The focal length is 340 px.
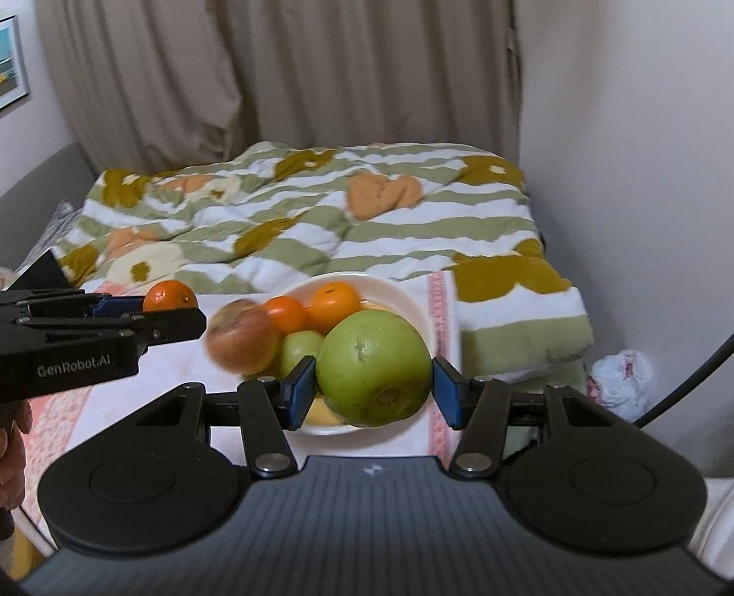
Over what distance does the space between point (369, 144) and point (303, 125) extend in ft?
1.12

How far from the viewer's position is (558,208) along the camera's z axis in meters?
0.93

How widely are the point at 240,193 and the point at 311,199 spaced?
318 millimetres

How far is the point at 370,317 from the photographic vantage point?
13.4cm

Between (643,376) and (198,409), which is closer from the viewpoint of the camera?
(198,409)

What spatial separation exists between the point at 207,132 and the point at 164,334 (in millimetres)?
1461

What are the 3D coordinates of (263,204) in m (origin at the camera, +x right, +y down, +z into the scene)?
(-0.334, -0.241, 1.008)

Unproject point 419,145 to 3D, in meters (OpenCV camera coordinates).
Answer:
(0.182, -0.513, 1.209)

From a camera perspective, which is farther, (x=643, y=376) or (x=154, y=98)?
(x=154, y=98)

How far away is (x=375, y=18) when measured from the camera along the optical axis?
3.293 feet

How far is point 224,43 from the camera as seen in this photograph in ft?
3.32

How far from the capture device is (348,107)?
1292 mm

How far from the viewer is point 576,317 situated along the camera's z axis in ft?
1.51

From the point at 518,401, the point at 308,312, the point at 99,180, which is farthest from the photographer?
the point at 99,180

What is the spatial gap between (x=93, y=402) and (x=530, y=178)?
1.37 meters

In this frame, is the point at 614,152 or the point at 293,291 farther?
the point at 614,152

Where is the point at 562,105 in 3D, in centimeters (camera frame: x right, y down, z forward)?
(54.2, -50.1, 76.8)

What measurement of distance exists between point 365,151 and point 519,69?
672 millimetres

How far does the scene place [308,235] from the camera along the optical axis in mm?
789

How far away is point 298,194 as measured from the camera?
3.308ft

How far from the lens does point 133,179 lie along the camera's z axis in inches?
41.07

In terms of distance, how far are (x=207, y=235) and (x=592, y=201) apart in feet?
3.47

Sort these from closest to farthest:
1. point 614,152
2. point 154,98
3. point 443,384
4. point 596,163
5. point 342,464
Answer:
point 342,464 → point 443,384 → point 614,152 → point 596,163 → point 154,98
